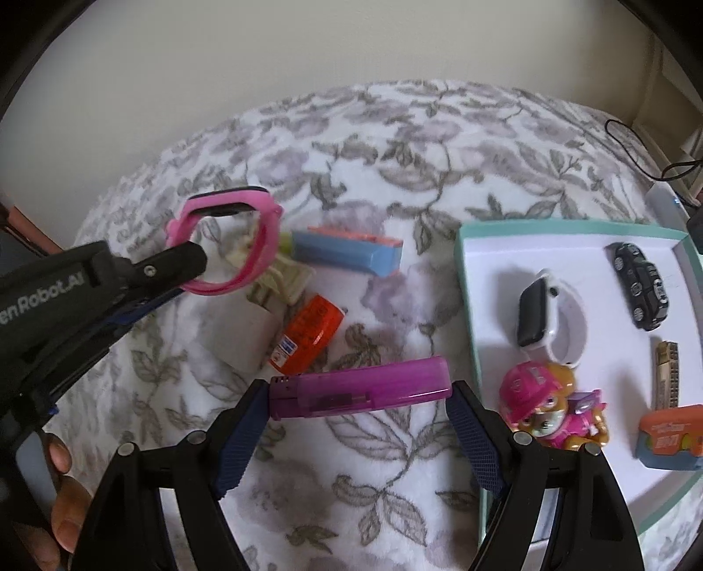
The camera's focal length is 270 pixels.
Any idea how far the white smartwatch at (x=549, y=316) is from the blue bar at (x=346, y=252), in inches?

4.6 inches or so.

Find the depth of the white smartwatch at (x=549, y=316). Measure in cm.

Roughly 11.4 centimetres from the viewpoint.

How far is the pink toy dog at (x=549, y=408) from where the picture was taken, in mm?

The camera is 99 millimetres from the pink toy dog at (x=549, y=408).

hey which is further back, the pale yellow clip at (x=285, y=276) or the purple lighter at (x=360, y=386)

The pale yellow clip is more distant.

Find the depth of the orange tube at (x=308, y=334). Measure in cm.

Close to 15.6 centimetres.

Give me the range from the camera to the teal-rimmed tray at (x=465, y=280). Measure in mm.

About 137 millimetres.

